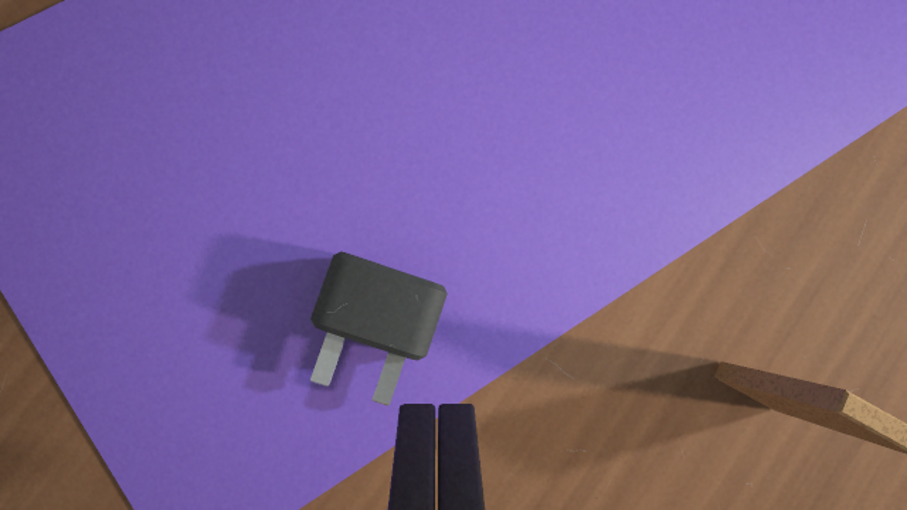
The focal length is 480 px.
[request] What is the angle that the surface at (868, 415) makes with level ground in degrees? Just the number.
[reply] 0
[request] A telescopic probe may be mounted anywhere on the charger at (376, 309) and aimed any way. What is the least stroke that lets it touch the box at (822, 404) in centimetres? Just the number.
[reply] 11.3
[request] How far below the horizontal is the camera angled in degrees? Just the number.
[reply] 83
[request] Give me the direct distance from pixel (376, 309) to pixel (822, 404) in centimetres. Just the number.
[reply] 13.8
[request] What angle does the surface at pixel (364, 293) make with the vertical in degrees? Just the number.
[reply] 90
